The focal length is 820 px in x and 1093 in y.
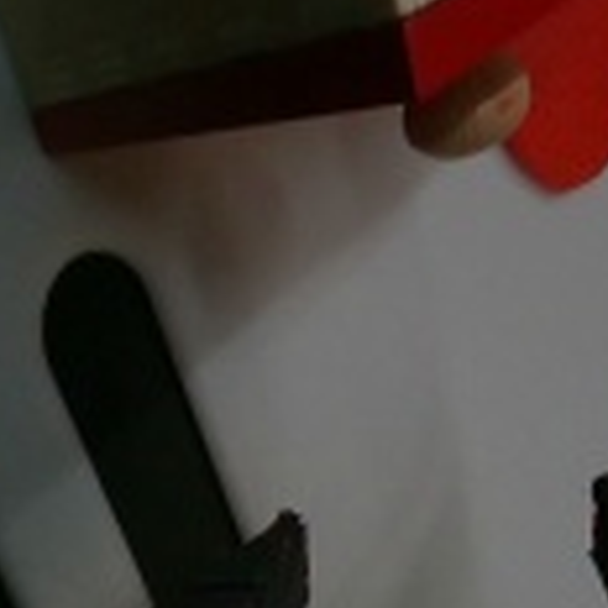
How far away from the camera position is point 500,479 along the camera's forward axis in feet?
0.69

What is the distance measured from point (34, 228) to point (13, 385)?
0.063 feet

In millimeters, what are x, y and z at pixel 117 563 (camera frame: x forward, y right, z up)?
(149, -32, -35)

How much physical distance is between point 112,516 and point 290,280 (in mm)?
49

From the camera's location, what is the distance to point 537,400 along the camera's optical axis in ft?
0.71

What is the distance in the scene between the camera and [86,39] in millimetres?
122

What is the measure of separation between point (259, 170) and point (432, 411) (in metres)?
0.06

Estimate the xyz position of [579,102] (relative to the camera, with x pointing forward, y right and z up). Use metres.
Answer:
(0.219, 0.075, 0.041)

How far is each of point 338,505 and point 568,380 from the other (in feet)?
0.28

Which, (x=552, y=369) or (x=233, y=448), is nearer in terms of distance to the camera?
(x=233, y=448)

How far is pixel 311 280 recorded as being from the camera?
0.571ft

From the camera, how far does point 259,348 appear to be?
6.54 inches

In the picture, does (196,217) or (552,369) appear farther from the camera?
(552,369)

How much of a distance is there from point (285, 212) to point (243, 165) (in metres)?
0.01

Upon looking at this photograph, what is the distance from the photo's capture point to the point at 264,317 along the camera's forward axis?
167mm

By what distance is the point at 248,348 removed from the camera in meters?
0.17

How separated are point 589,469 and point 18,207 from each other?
0.547 feet

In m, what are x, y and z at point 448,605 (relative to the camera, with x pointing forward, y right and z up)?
(0.198, 0.036, -0.056)

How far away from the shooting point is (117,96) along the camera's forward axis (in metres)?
0.12

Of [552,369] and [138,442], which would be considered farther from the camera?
[552,369]

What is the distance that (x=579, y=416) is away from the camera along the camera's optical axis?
22.9cm
